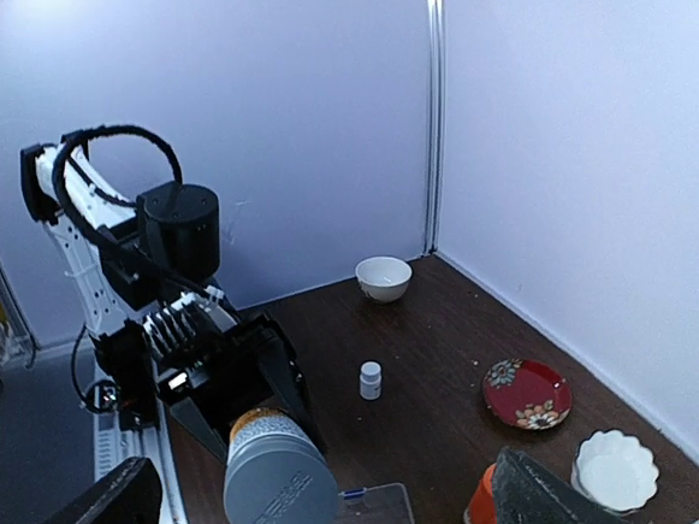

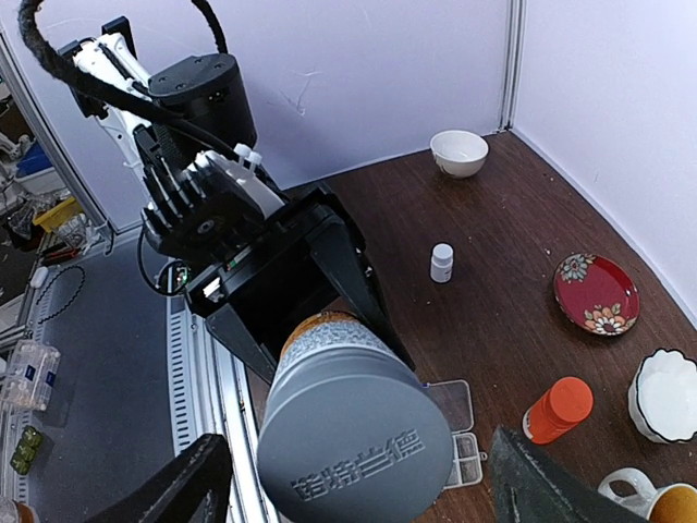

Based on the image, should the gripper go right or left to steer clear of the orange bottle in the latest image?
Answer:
left
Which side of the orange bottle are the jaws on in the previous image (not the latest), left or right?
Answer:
left
